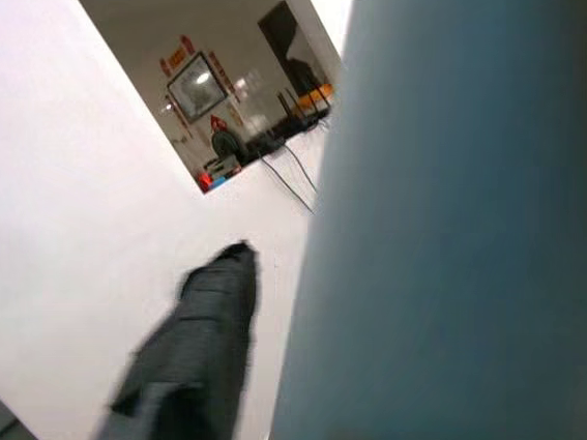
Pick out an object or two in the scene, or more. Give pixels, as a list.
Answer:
- leg (472, 227)

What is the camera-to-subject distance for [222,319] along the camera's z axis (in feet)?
0.243

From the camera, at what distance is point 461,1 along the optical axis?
0.048 m

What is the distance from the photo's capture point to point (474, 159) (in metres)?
0.049

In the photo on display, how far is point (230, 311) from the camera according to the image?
77 millimetres

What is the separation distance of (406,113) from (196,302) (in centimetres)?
4.9

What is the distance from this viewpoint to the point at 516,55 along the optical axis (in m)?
0.046

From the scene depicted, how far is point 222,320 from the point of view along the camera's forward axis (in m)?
0.074

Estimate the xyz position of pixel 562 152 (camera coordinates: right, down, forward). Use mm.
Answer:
(31, -8, 47)

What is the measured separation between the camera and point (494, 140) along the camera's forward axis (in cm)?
4.8

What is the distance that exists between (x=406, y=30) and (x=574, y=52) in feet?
0.064

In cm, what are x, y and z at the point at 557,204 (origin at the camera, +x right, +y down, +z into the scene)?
(3.1, -0.2, 4.8)

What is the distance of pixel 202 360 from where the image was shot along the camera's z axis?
2.61 inches
